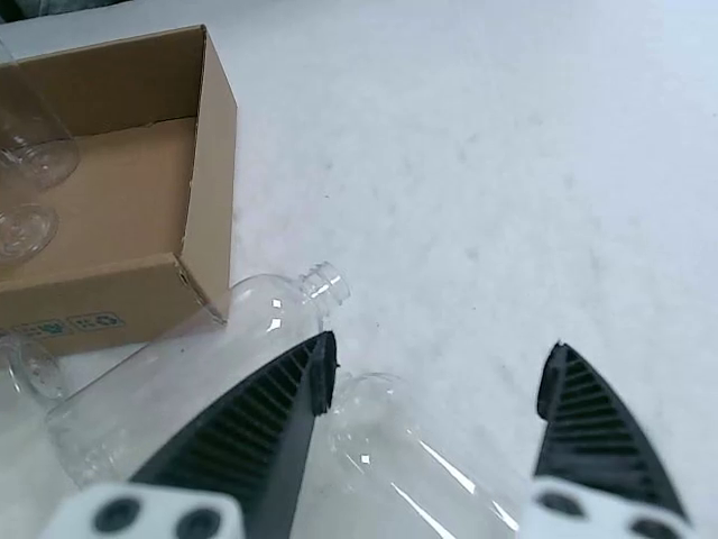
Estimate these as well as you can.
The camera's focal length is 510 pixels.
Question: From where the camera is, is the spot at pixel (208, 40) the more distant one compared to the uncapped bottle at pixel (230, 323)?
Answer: yes

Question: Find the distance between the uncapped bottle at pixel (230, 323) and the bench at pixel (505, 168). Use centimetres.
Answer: 15.2 centimetres

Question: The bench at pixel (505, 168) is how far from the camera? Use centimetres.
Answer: 25.3 centimetres

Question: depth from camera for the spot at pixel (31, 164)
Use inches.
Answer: 10.9 inches

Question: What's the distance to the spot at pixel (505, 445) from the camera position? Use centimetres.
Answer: 18.5 centimetres

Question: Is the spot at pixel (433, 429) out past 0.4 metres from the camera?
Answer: no

